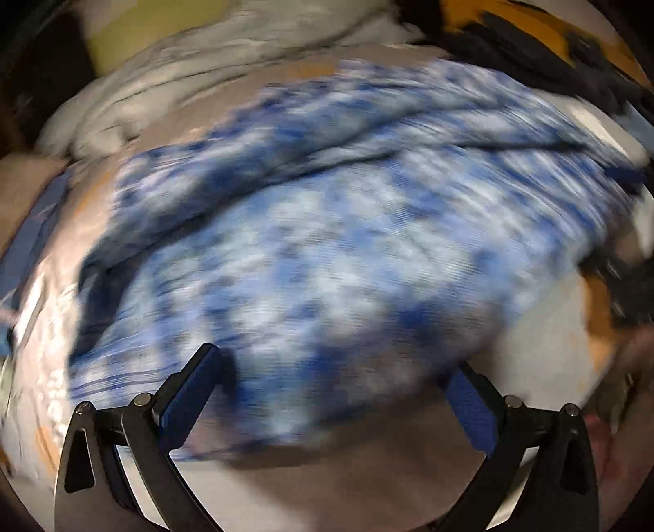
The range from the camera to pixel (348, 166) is 15 centimeters.
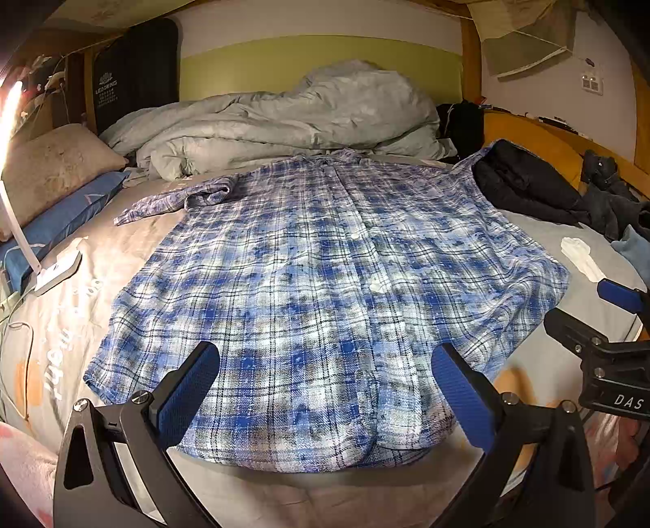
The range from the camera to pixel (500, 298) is 20 centimeters.
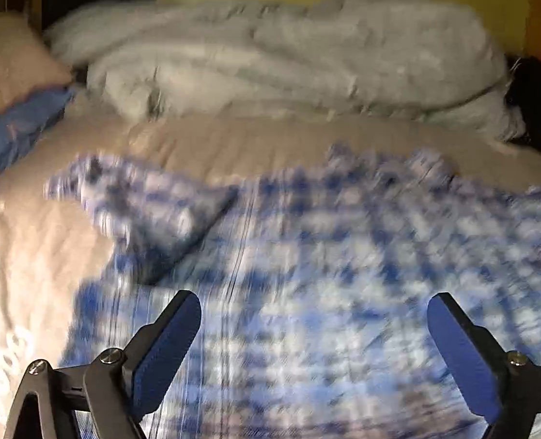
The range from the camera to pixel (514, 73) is 64 centimeters.
